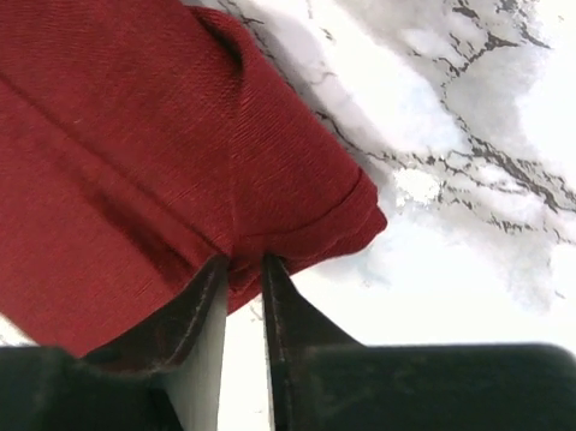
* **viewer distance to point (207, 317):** 113 millimetres.
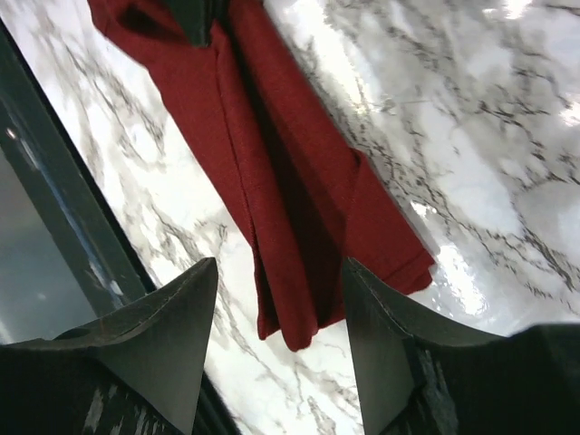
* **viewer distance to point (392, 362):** 75 millimetres.
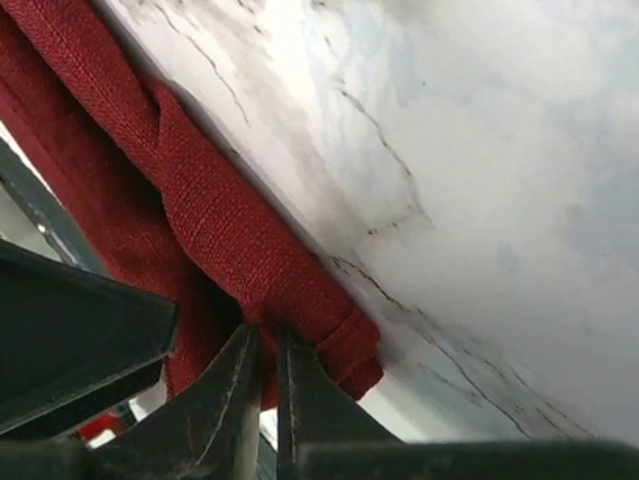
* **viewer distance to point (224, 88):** 120 millimetres.
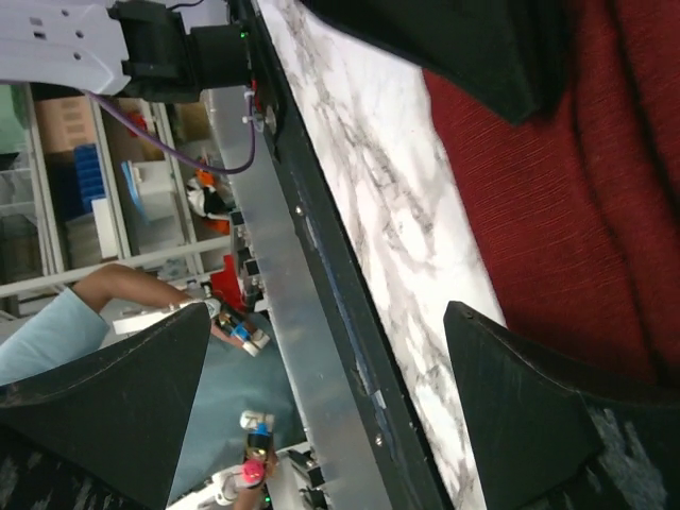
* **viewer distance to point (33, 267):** 2002 millimetres.
